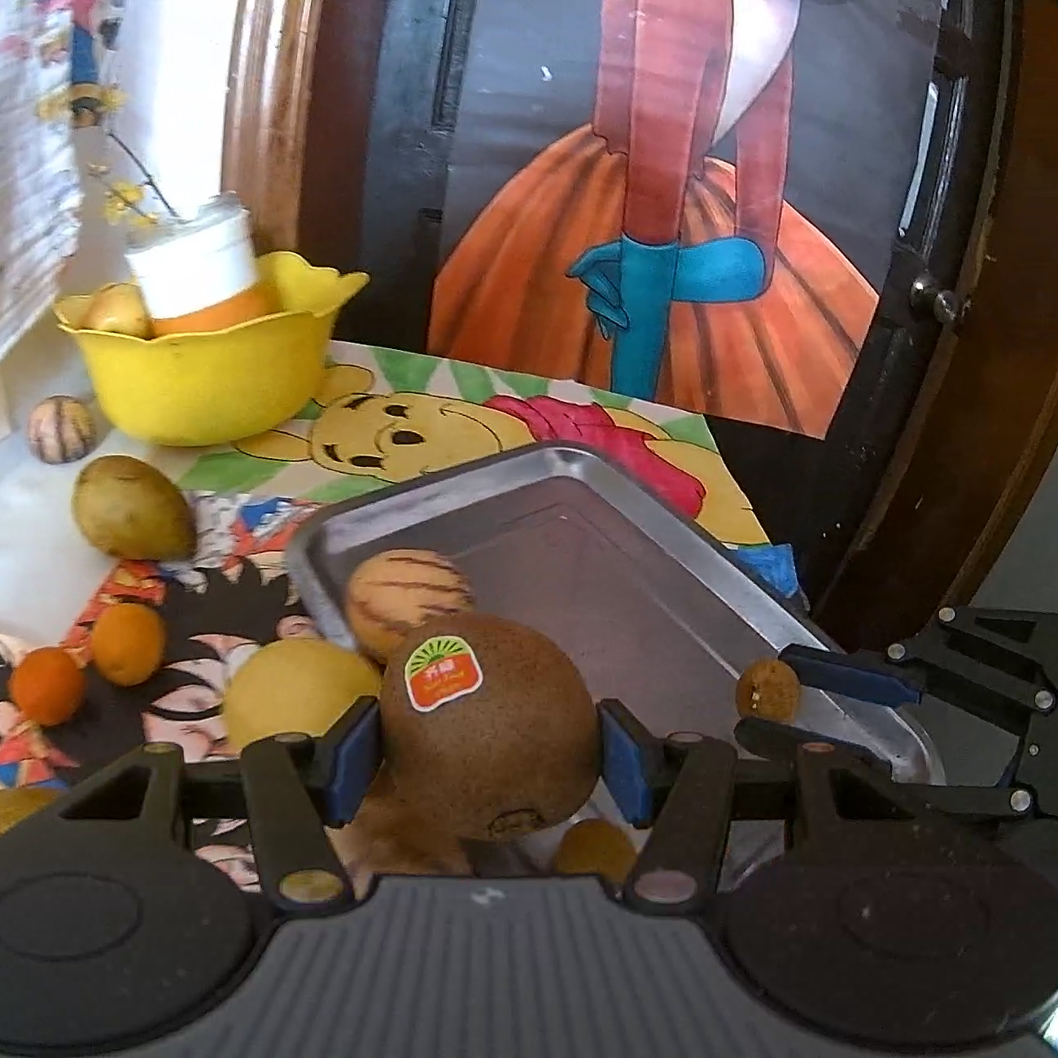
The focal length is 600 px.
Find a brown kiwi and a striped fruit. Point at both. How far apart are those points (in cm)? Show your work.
Brown kiwi: pixel (484, 724), depth ≈ 12.7 cm
Striped fruit: pixel (63, 430), depth ≈ 32.3 cm
Difference across the image ≈ 31.0 cm
Depth difference = 32.3 - 12.7 = 19.6 cm
Total distance = √(difference across the image² + depth difference²) = √(31.0² + 19.6²) = 36.7 cm
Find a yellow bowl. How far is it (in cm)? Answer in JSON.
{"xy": [199, 382], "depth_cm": 31.3}
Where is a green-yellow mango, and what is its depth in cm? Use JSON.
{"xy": [130, 509], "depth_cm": 25.5}
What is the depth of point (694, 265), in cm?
65.2
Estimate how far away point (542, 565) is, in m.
0.309
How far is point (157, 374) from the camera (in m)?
0.301
